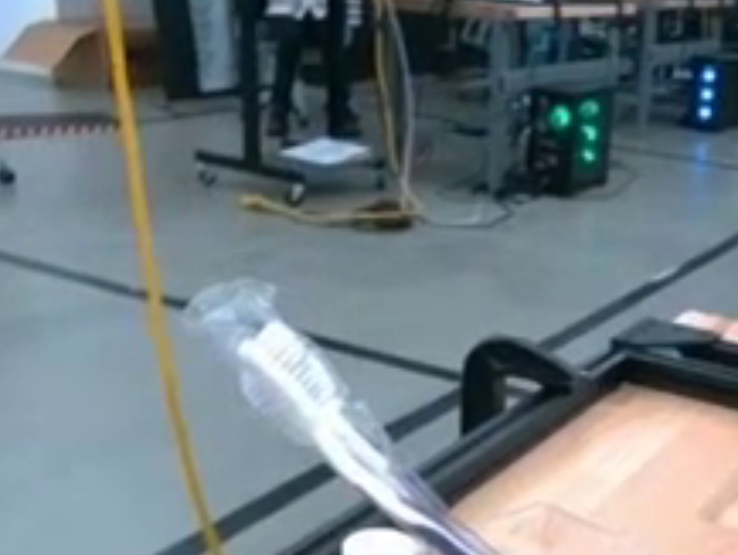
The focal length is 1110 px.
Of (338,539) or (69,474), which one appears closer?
(338,539)

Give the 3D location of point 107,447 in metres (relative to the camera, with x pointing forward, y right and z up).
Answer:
(2.610, -0.557, -0.382)

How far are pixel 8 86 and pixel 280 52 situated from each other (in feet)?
5.42

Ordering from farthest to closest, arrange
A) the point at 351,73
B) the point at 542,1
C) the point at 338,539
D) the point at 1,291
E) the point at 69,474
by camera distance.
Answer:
the point at 351,73 > the point at 542,1 > the point at 1,291 > the point at 69,474 > the point at 338,539

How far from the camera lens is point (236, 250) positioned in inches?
160.65

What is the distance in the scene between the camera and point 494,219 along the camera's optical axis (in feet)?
14.81

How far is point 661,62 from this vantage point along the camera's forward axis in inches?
222.54

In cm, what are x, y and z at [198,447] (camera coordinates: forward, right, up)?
(260.5, -36.6, -38.5)

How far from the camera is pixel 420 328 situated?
10.881 feet

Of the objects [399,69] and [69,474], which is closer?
[69,474]

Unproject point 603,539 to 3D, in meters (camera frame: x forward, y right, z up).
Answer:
(0.516, 0.111, -0.126)

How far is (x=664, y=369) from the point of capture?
0.72 meters

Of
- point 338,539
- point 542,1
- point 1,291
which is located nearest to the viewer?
point 338,539

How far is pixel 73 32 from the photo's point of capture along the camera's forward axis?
608.8cm

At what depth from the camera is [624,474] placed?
1.965ft

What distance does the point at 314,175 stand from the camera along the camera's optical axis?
15.704 ft

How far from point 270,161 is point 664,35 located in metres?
2.29

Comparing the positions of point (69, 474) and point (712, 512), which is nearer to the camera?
point (712, 512)

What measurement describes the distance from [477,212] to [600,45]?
4.608ft

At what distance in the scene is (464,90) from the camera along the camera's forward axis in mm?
5554

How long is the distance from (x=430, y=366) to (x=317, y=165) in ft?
6.29

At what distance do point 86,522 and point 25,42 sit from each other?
14.127 feet

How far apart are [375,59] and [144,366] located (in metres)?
2.42
